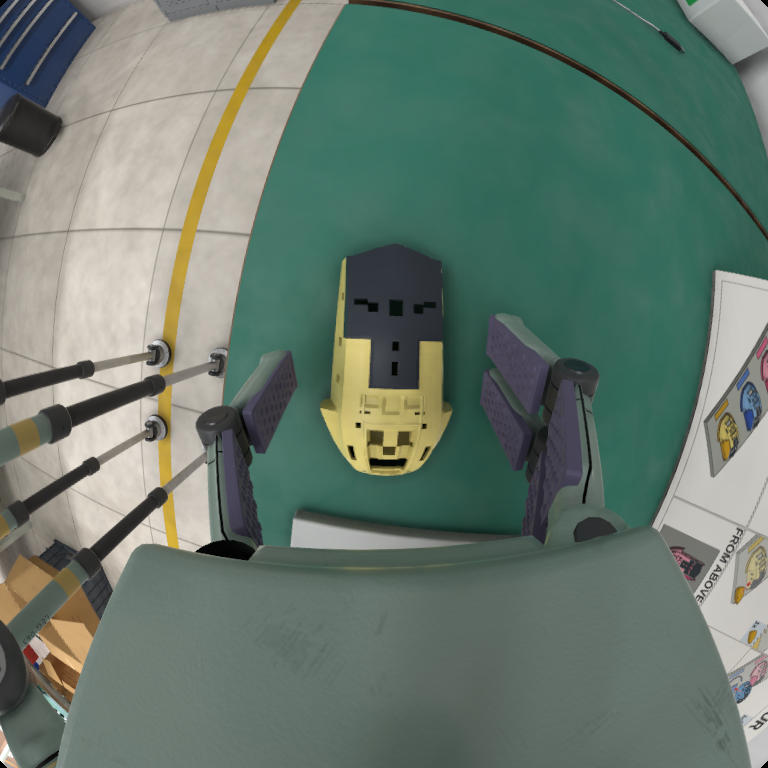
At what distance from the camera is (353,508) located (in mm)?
191

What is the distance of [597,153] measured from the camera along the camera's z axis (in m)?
0.15

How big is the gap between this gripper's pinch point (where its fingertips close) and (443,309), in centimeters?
6.4

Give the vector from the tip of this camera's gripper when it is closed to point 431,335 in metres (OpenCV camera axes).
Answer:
(0.018, -0.019, 0.010)

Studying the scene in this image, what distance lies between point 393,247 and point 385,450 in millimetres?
101

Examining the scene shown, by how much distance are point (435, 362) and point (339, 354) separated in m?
0.05

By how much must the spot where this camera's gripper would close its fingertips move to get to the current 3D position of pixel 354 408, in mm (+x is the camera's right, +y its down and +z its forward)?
(-16, 13, 14)

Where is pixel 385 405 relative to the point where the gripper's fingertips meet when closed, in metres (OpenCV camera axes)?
(-0.002, 0.012, 0.013)

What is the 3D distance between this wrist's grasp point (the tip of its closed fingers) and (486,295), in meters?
0.08

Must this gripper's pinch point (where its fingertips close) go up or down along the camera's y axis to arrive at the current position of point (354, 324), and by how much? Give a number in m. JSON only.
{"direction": "up", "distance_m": 0.024}

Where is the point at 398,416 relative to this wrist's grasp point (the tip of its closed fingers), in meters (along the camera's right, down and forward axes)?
(0.004, 0.017, 0.013)

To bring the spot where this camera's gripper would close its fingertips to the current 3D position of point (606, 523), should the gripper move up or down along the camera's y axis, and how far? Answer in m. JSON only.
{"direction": "down", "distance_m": 0.024}

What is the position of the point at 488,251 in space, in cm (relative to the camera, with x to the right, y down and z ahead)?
(5.9, -7.5, 16.7)

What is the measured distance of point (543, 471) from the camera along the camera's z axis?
86 mm

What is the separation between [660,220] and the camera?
16.5 centimetres

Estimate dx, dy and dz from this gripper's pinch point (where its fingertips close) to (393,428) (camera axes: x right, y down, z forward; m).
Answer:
(0.002, 0.023, 0.016)

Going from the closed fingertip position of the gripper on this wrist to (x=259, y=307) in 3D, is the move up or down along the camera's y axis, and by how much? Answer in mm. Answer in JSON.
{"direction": "up", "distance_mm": 40}

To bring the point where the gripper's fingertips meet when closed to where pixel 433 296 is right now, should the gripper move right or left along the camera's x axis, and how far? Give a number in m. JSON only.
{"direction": "right", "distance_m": 0.020}

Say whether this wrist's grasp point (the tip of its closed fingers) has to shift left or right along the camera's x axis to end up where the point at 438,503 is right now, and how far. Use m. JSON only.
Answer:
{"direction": "right", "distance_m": 0.032}
